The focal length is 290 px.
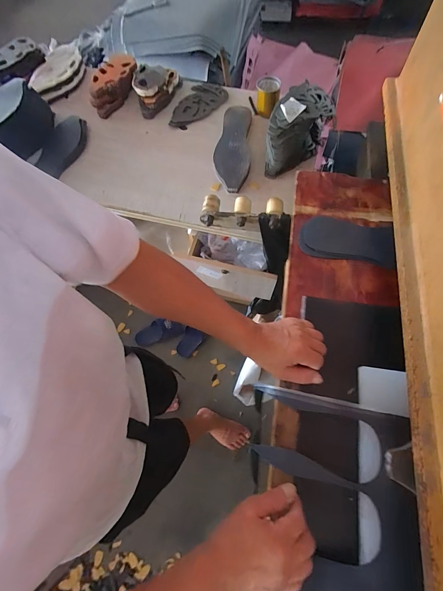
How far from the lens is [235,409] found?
132.8 centimetres

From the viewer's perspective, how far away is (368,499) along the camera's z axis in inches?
16.29

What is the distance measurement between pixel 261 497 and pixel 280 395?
13.8 cm

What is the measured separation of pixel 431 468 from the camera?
35.2cm

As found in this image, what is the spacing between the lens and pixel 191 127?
945 millimetres

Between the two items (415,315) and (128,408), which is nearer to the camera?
(415,315)

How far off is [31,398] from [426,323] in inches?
19.10

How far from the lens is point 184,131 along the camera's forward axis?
0.948 m

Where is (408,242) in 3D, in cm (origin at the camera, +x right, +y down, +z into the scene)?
(32.1, -9.1, 46.6)

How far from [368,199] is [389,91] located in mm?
242

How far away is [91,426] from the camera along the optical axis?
1.203ft

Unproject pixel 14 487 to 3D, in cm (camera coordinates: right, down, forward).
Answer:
(-15.8, 14.8, 25.6)

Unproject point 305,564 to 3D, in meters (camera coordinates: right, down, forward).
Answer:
(0.105, 0.323, 0.366)

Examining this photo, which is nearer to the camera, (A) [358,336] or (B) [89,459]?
(B) [89,459]

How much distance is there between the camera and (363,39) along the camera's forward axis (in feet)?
4.709

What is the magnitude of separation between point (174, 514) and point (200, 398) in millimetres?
471

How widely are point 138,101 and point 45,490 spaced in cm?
108.6

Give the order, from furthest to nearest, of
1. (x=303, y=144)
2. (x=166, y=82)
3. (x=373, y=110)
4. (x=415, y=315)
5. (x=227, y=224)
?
(x=373, y=110)
(x=166, y=82)
(x=303, y=144)
(x=227, y=224)
(x=415, y=315)

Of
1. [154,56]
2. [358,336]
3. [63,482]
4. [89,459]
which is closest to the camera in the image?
[63,482]

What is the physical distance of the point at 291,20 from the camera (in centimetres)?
205.6

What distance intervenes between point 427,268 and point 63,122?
1.139 meters

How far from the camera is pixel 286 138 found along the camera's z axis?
2.338 ft

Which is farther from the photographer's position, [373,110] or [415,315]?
[373,110]
